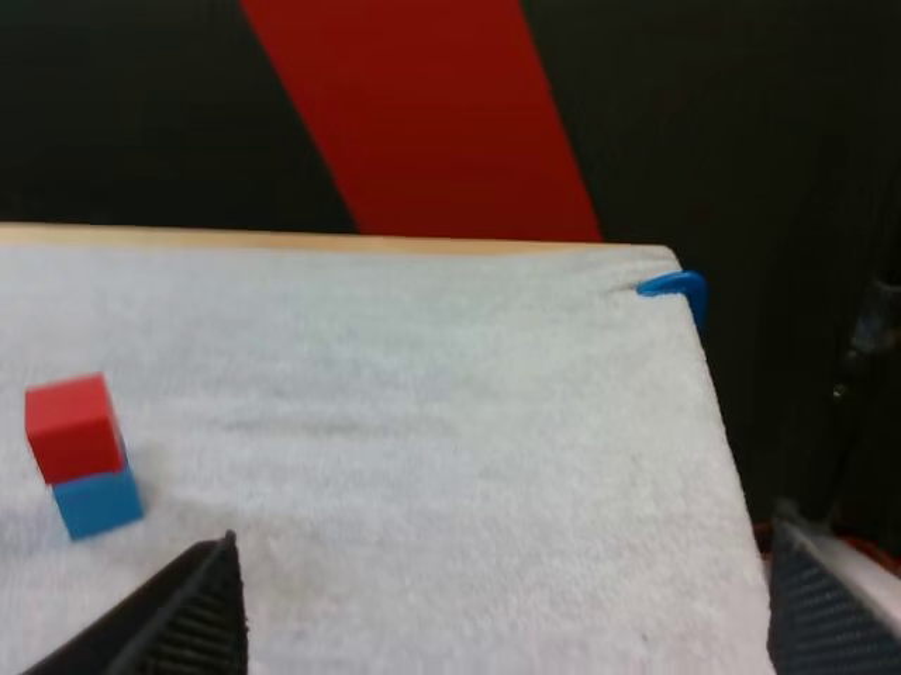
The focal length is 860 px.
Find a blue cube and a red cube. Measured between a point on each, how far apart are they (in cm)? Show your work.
Blue cube: pixel (102, 502), depth ≈ 46.7 cm
Red cube: pixel (71, 418), depth ≈ 43.9 cm
Offset in the image plane ≈ 4.8 cm
Depth offset = 46.7 - 43.9 = 2.8 cm
Straight-line distance = sqrt(offset in the image plane^2 + depth offset^2) = sqrt(4.8^2 + 2.8^2) = 5.6 cm
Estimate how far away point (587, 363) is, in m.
0.614
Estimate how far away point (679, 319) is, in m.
0.661
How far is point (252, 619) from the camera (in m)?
0.432
